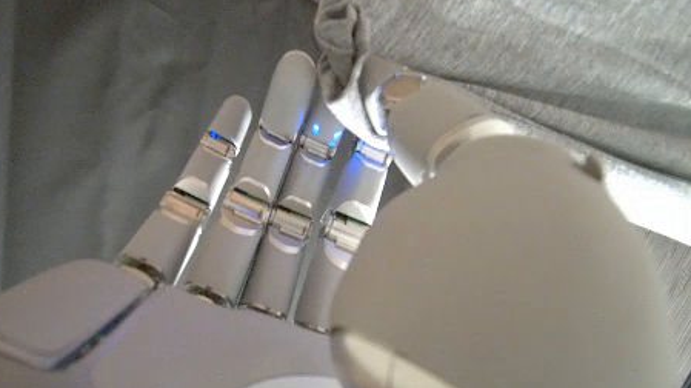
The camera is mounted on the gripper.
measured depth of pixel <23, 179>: 13.9 in
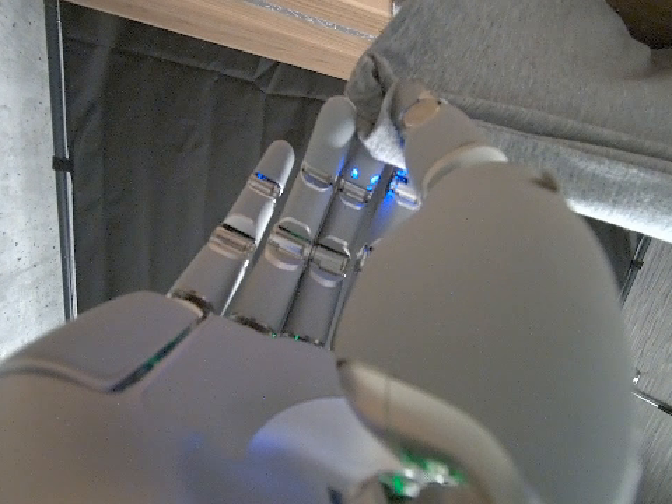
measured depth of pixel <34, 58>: 23.8 in
